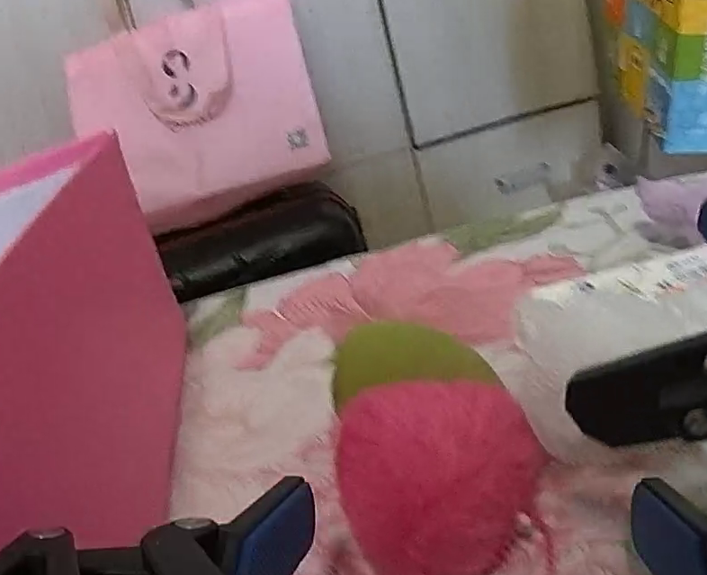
farther from camera (the surface at <121, 309> vs the surface at <601, 168>): the surface at <601, 168>
range the surface at <97, 225> to the surface at <121, 309>: 32 millimetres
deeper of the surface at <229, 313> and the surface at <673, 523>: the surface at <229, 313>
distance the surface at <102, 190> to the surface at <681, 82>: 632 millimetres
